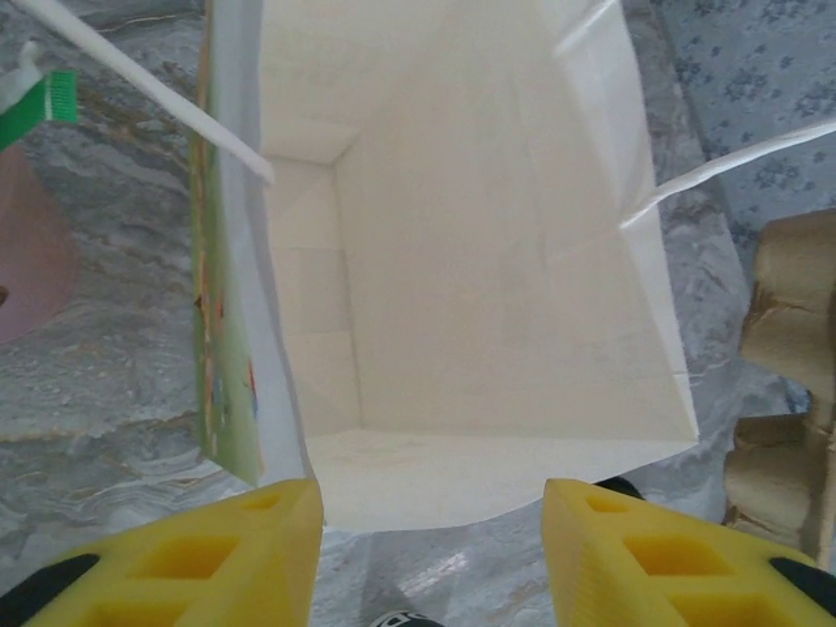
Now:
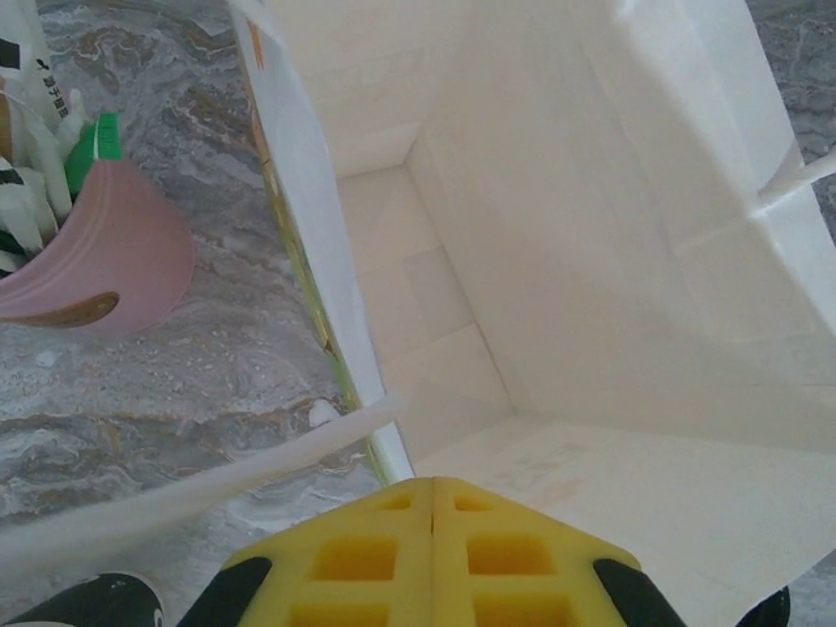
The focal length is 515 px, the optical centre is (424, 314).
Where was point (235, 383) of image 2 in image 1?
[136, 390]
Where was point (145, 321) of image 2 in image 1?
[22, 329]
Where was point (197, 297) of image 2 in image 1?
[83, 299]
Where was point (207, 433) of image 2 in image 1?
[105, 447]
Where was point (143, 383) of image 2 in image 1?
[20, 400]
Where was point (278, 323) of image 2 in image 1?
[180, 322]
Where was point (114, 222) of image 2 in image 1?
[16, 204]
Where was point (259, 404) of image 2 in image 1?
[165, 409]
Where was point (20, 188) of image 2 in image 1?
out of view
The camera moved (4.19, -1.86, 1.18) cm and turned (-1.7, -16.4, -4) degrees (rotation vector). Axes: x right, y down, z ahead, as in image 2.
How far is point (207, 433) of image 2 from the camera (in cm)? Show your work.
Same point in image 1: (105, 447)
Lens distortion: small
Corrected for the turn = (105, 447) rotated by (1.7, 16.4, 4) degrees = (277, 401)
Disparity in x = 277 - 207 = 70 px
Pixels from centre = 277 - 424 = -147 px
Depth = (focal length · move right - pixels from centre · move ahead) / disparity = (515 · 4.19 - (-147) · 1.18) / 70 = (2157.85 - (-173.46)) / 70 = 2331.31 / 70 = 33.3 cm
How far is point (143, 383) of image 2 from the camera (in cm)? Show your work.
Same point in image 1: (20, 400)
Lens distortion: small
Corrected for the turn = (20, 400) rotated by (1.7, 16.4, 4) degrees = (216, 353)
Disparity in x = 216 - 143 = 73 px
Pixels from centre = 216 - 424 = -208 px
Depth = (focal length · move right - pixels from centre · move ahead) / disparity = (515 · 4.19 - (-208) · 1.18) / 73 = (2157.85 - (-245.44)) / 73 = 2403.29 / 73 = 32.9 cm
